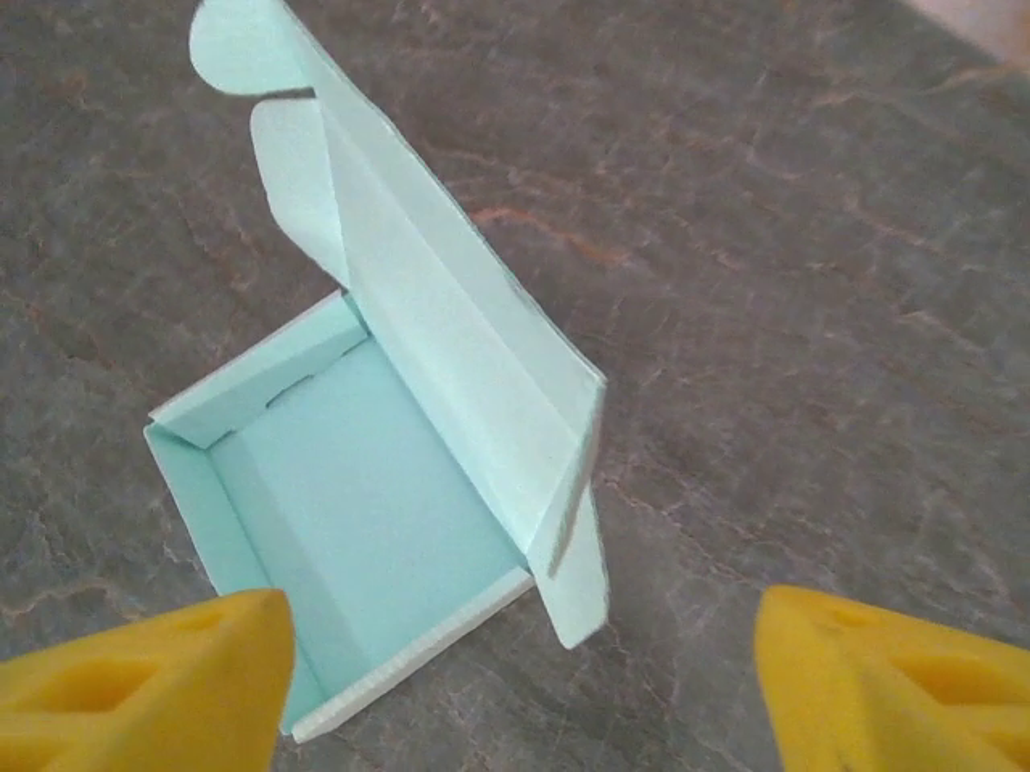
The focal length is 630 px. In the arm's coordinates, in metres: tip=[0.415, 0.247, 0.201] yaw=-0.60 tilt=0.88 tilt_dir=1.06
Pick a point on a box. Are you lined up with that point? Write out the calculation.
Box: pixel (370, 515)
Where the gripper would land, going straight down: (567, 644)
Error right in the picture ≈ -0.087 m
Error up in the picture ≈ 0.055 m
Picture right, in the arm's axes = (cos(yaw), sin(yaw)) = (cos(-0.60), sin(-0.60)) = (0.825, -0.565)
Picture up, in the arm's axes = (-sin(yaw), cos(yaw)) = (0.565, 0.825)
Move = error right · picture right + error up · picture up = -0.087 · (0.825, -0.565) + 0.055 · (0.565, 0.825) = (-0.041, 0.095) m
Target = tip + move = (0.415, 0.247) + (-0.041, 0.095) = (0.374, 0.342) m
Distance to move = √((-0.041)² + 0.095²) = 0.103 m
Lined up (within 0.02 m)? 0.103 ≥ 0.02, so no
